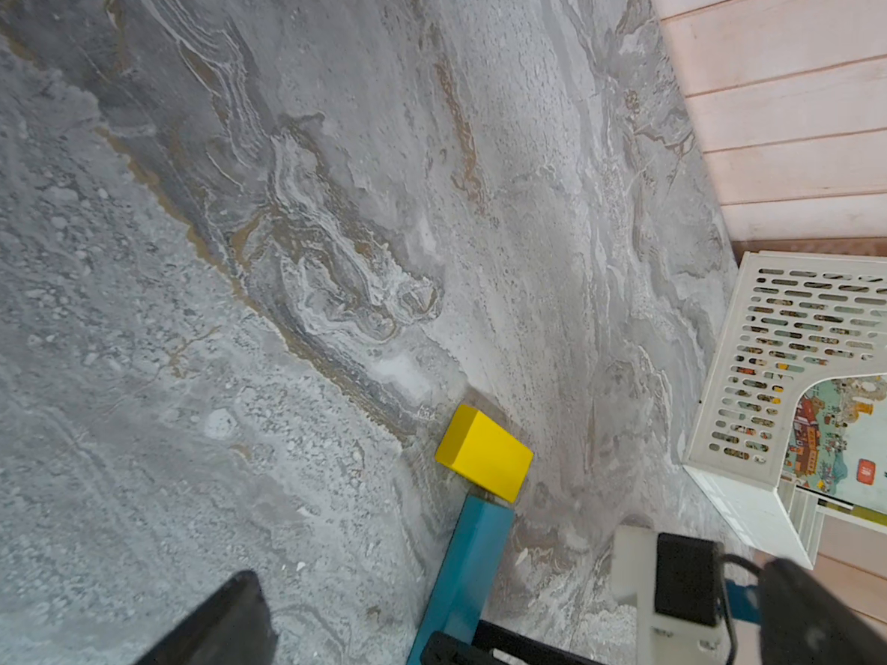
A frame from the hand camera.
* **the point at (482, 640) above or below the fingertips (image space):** below
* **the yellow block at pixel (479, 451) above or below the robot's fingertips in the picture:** above
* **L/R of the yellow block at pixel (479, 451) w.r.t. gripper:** left
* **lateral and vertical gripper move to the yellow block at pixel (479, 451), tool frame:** 1.8 cm left, then 9.8 cm down
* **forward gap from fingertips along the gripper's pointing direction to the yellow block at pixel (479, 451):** 13.9 cm
